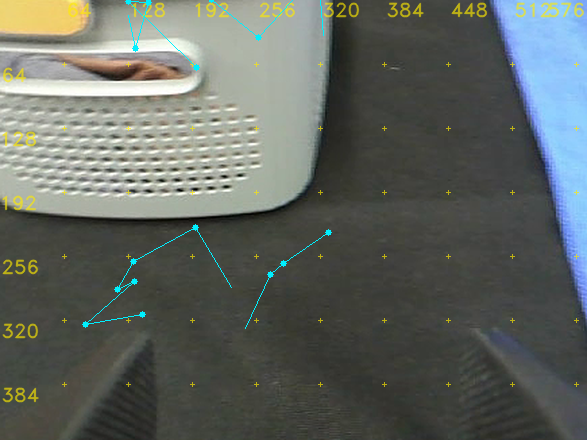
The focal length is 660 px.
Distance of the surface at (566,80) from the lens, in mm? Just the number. 548
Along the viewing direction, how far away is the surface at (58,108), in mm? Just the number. 377
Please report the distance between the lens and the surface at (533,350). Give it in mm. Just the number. 392
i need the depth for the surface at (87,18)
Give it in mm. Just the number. 316
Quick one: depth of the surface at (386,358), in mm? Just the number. 392
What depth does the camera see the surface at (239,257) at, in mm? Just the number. 444
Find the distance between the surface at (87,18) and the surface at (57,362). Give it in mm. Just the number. 203
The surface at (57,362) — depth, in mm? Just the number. 401
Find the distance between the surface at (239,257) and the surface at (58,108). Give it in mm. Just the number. 146
